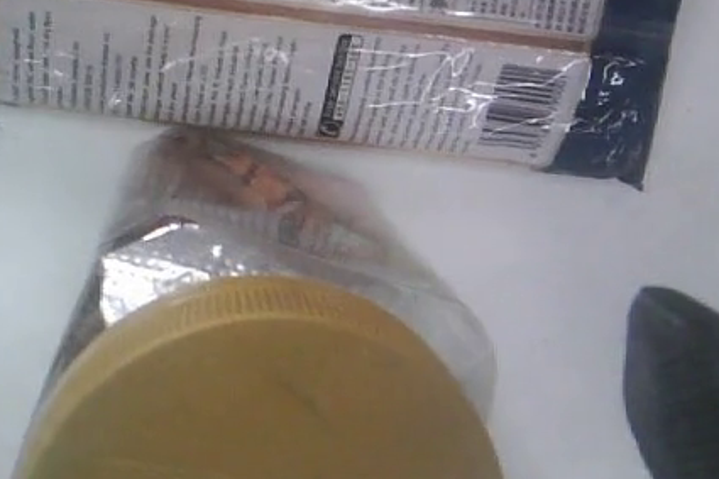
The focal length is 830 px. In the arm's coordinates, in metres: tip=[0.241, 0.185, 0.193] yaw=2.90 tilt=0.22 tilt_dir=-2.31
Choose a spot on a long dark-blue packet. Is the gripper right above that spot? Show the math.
Long dark-blue packet: pixel (242, 4)
Going straight down, the gripper lands at: (259, 294)
Gap right in the picture ≈ 0.005 m (measured in the arm's xy plane; from this camera angle, the point appears left of the landing spot)
Gap up in the picture ≈ 0.054 m
Picture right, in the arm's axes = (cos(yaw), sin(yaw)) = (cos(2.90), sin(2.90)) = (-0.971, 0.239)
Picture up, in the arm's axes = (-sin(yaw), cos(yaw)) = (-0.239, -0.971)
Move = gap right × picture right + gap up × picture up = 0.005 × (-0.971, 0.239) + 0.054 × (-0.239, -0.971) = (-0.018, -0.051) m
New position = tip + move = (0.241, 0.185) + (-0.018, -0.051) = (0.223, 0.134) m
Length of the move = √((-0.018)² + (-0.051)²) = 0.054 m
Lined up (within 0.02 m)? 0.054 ≥ 0.02, so no
